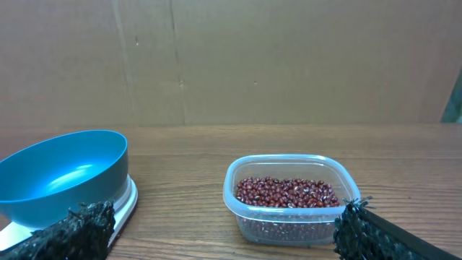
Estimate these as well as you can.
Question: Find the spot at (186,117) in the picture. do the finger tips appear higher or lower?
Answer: The finger tips are lower in the picture.

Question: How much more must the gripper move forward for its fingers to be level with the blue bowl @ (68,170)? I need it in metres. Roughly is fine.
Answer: 0.24 m in the pointing direction.

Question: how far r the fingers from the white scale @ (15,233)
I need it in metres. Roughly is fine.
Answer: About 0.36 m.

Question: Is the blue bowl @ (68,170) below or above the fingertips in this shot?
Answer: In the shot, the blue bowl @ (68,170) is above the fingertips.

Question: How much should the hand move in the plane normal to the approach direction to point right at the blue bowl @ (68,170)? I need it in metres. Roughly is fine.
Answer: Shift 0.26 m left and 0.15 m down.

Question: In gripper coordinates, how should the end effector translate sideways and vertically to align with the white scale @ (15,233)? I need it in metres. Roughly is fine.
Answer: Go 0.28 m left and 0.18 m down.

